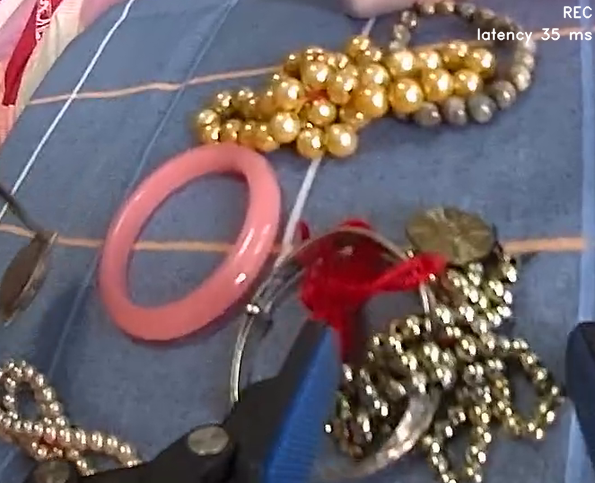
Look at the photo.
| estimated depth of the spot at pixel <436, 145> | 16.8 cm |
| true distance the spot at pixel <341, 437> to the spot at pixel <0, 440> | 14.5 cm |
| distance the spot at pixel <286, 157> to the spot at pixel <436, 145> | 5.6 cm |
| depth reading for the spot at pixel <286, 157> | 19.7 cm |
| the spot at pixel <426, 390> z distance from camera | 11.6 cm |
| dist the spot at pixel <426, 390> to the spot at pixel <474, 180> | 6.8 cm |
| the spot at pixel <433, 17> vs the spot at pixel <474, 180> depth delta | 4.9 cm |
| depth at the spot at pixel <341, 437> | 12.6 cm |
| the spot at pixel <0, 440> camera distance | 18.3 cm |
